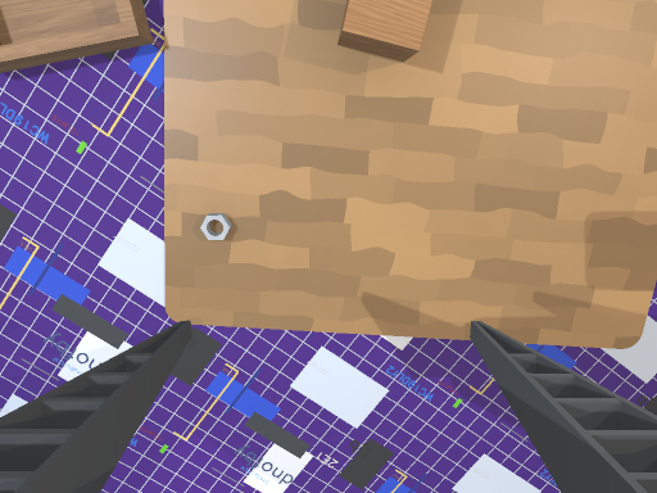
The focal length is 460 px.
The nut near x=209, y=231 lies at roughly 29.4 centimeters from the camera.
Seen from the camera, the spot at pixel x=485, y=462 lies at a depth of 35.5 centimeters.
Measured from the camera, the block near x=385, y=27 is 23.6 centimeters away.
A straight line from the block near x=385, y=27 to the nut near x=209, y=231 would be 15.8 centimeters long.
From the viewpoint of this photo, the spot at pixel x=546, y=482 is 36.2 centimeters away.
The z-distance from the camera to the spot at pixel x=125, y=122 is 28.2 centimeters.
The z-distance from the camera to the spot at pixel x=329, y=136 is 28.8 centimeters.
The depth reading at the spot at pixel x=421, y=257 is 31.0 centimeters.
